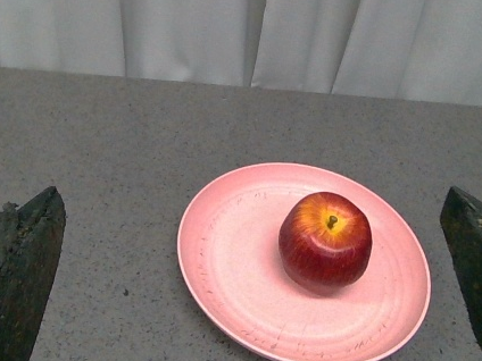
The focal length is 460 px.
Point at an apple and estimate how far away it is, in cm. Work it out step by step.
Position in the image: (324, 240)
Endpoints: (299, 283), (352, 203)
Span in pixels = sqrt((352 - 299)^2 + (283 - 203)^2) = 96 px
Physical span ≈ 8.1 cm
Depth = focal length * physical span / span in pixels = 460 * 8.1 / 96 = 38.8 cm
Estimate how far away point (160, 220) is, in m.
0.474
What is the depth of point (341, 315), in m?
0.387
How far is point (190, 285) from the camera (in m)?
0.376
